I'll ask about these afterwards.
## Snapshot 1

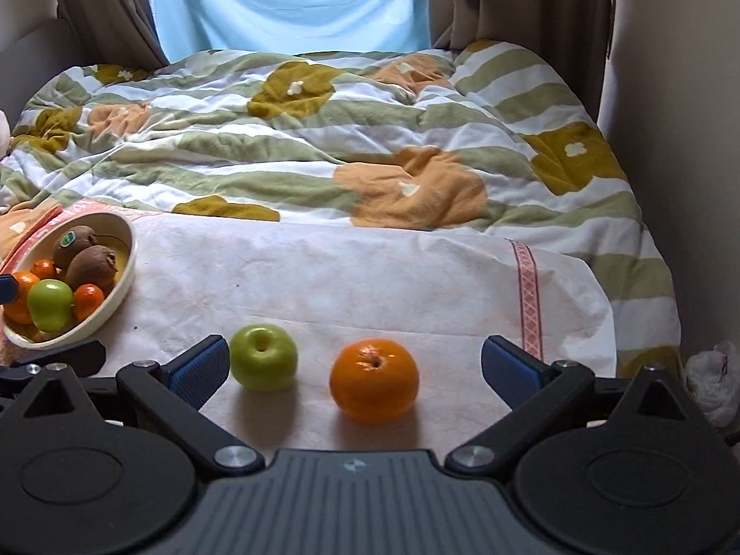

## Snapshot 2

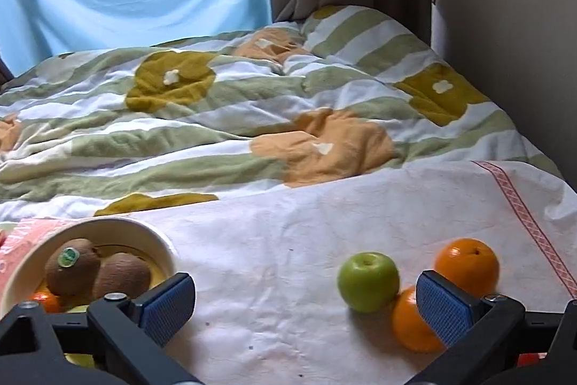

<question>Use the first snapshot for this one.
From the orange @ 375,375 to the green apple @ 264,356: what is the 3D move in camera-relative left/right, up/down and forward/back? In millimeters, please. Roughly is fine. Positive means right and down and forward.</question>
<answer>-76, -6, +21</answer>
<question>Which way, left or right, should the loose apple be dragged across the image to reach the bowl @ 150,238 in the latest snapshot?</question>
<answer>left</answer>
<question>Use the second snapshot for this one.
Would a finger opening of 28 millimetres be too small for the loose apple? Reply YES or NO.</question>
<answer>YES</answer>
